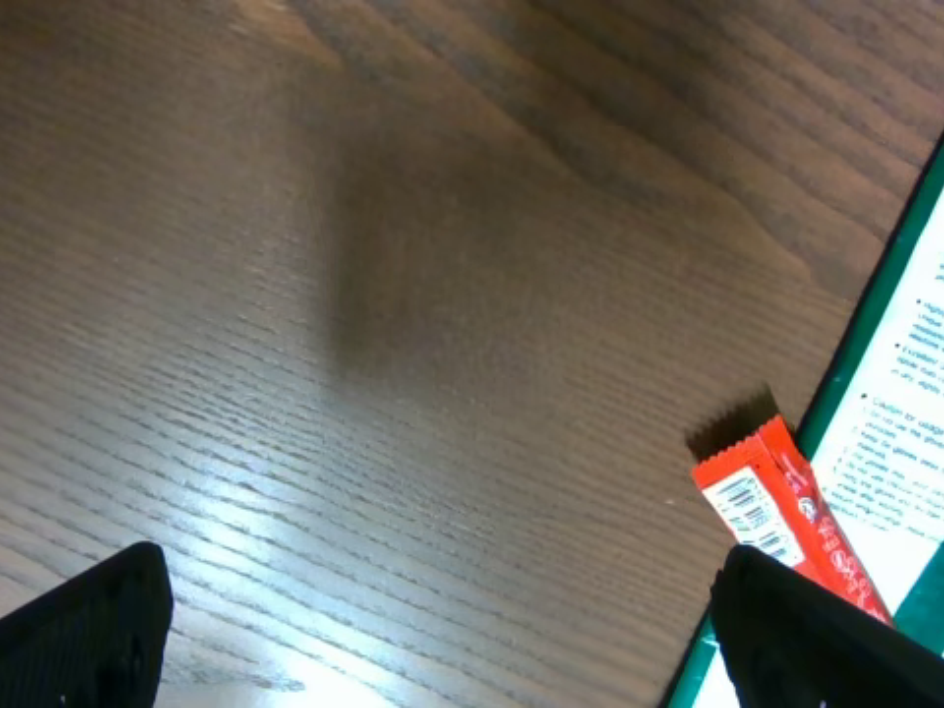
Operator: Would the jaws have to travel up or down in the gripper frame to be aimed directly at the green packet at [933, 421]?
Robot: You'd move down.
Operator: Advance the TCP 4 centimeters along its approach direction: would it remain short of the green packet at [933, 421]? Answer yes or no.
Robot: yes
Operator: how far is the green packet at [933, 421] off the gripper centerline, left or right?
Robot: It's 0.154 meters right.
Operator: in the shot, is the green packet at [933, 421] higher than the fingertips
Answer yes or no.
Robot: Yes.
